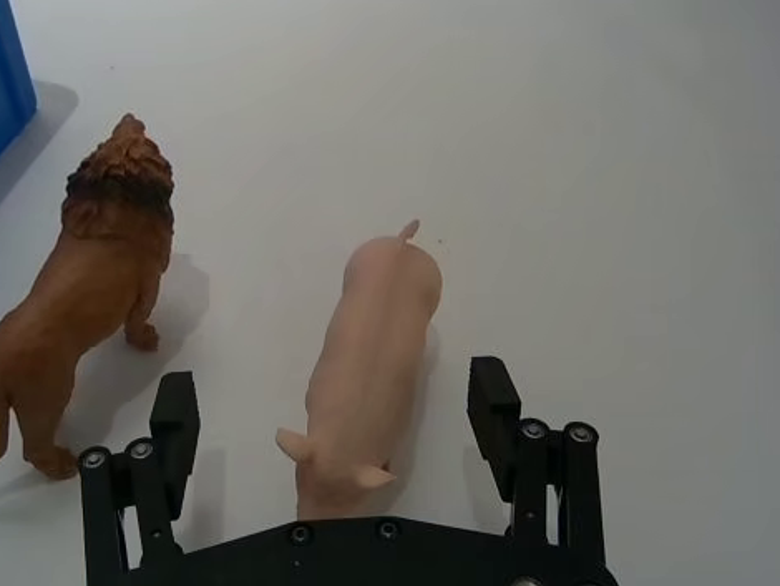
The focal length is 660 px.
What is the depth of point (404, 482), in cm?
19.8
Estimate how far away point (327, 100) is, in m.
0.324
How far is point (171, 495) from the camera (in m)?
0.139
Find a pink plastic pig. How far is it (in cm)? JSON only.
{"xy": [370, 332], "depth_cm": 18.1}
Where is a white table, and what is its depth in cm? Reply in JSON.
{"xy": [614, 150], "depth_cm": 31.7}
